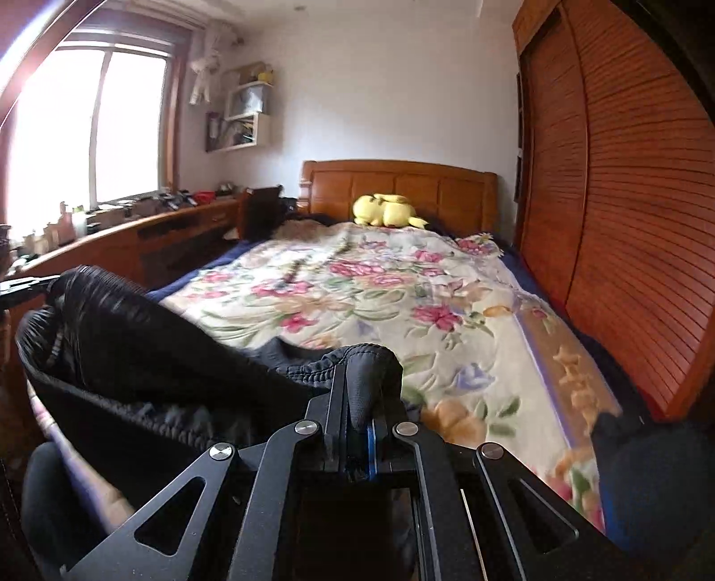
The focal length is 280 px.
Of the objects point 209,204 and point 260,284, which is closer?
point 260,284

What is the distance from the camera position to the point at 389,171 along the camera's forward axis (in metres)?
1.647

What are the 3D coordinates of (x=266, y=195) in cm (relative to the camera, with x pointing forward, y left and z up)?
(158.8, 56.0, 66.9)

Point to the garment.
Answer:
(133, 349)

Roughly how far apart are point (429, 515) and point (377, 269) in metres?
1.081

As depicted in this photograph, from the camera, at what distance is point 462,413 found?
416 mm

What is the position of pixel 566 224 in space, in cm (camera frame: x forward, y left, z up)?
(69.9, -69.6, 25.8)

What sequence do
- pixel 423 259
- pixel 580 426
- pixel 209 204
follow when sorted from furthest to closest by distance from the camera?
pixel 209 204, pixel 423 259, pixel 580 426

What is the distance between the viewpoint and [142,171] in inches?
53.84

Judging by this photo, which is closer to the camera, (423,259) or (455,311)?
(455,311)

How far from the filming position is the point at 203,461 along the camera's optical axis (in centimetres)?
6.2

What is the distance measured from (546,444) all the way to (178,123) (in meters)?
2.517

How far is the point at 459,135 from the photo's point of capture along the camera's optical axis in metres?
1.463

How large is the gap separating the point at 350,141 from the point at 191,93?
53.29 inches

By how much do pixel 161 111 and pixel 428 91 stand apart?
1.882 meters

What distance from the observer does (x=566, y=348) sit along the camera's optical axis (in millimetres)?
492

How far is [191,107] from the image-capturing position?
147.1 cm

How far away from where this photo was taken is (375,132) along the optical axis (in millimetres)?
1615
